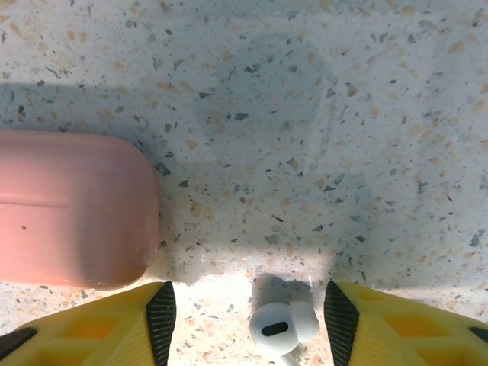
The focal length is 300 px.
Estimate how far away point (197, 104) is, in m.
0.084
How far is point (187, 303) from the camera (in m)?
0.104
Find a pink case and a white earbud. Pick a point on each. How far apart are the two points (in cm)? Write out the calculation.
Pink case: at (78, 194), depth ≈ 7.1 cm
White earbud: at (280, 325), depth ≈ 9.0 cm
Difference in the image plane ≈ 6.5 cm
Depth difference = 9.0 - 7.1 = 1.9 cm
Distance = sqrt(difference in the image plane^2 + depth difference^2) = sqrt(6.5^2 + 1.9^2) = 6.8 cm
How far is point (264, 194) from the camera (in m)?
0.090
